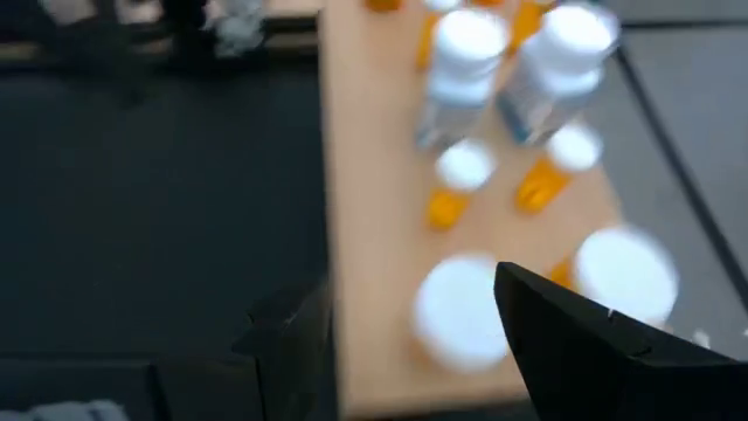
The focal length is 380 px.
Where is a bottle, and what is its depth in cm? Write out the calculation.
Pixel: (471, 29)
Edges: (428, 74), (493, 86)
Size in pixels = sqrt((493 - 428)**2 + (86 - 74)**2) = 66 px
Physical size ~ 3.8 cm
Distance = focal length * physical size / size in pixels = 380 * 3.8 / 66 = 21.9 cm
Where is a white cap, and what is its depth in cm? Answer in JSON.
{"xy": [624, 268], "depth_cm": 17.0}
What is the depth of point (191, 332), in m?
0.346
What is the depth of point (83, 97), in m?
0.446
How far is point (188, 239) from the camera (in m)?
0.383
